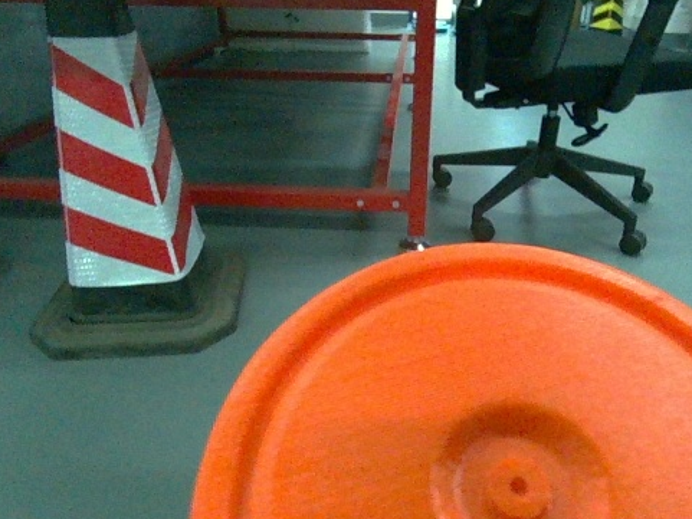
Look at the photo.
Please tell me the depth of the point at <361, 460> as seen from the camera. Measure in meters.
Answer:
approximately 0.08 m
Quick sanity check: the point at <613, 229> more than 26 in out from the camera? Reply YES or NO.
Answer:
YES
